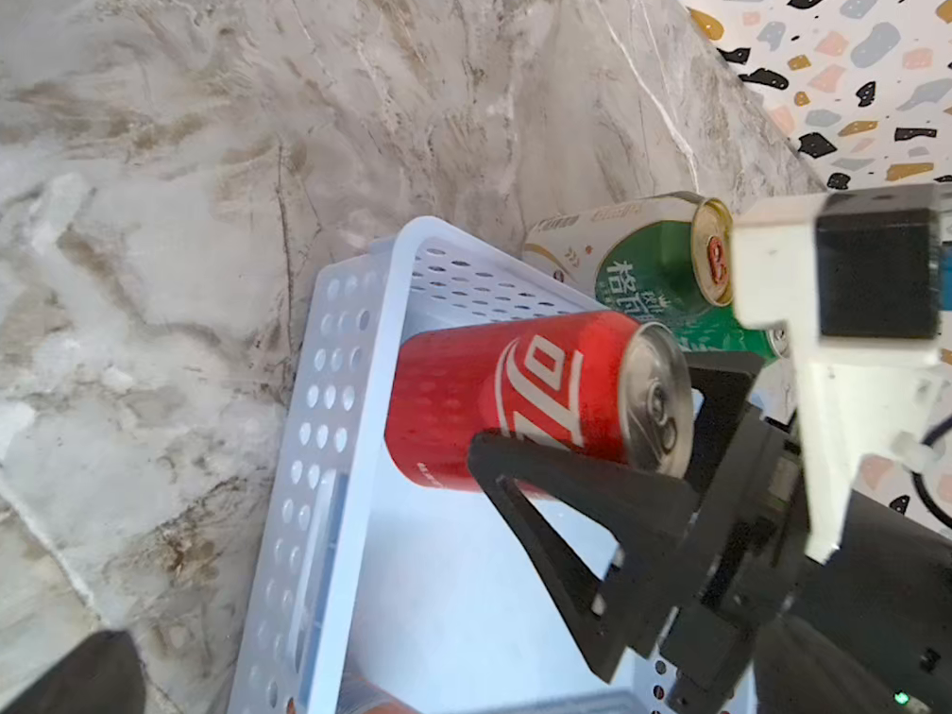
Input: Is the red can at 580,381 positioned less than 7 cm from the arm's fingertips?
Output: No.
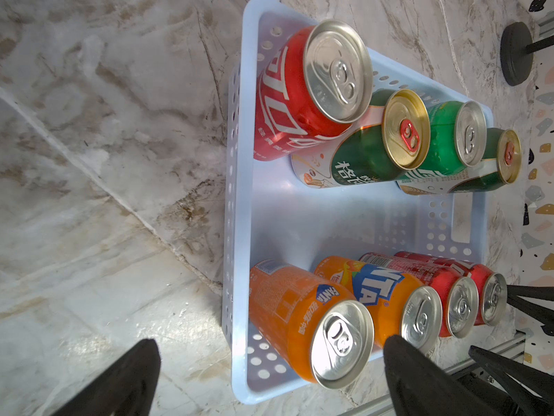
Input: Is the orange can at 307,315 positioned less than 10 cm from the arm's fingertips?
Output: Yes.
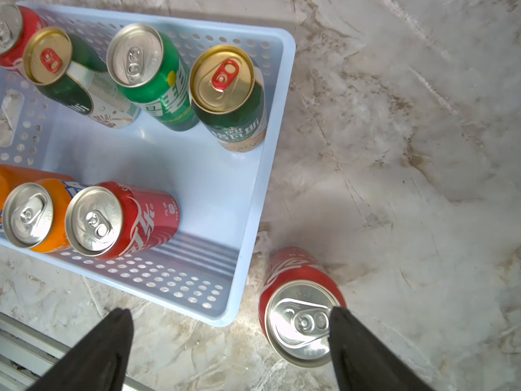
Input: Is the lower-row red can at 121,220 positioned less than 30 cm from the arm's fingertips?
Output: Yes.
